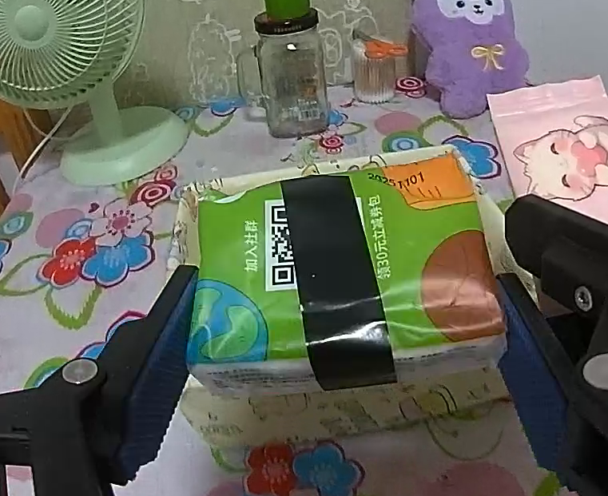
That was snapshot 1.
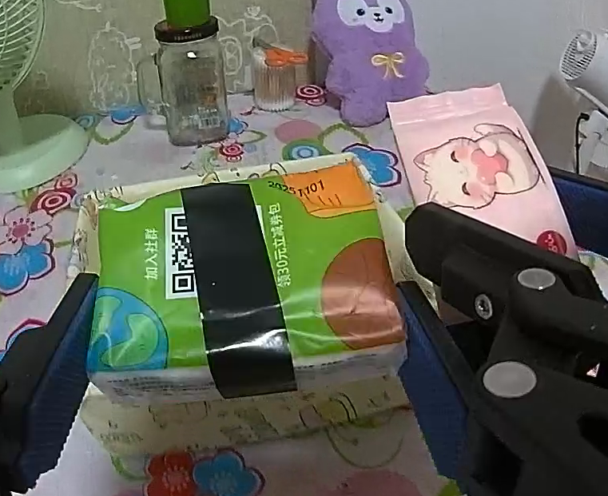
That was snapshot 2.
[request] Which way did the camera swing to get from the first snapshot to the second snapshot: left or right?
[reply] right
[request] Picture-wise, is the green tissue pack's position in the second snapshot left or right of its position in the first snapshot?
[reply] left
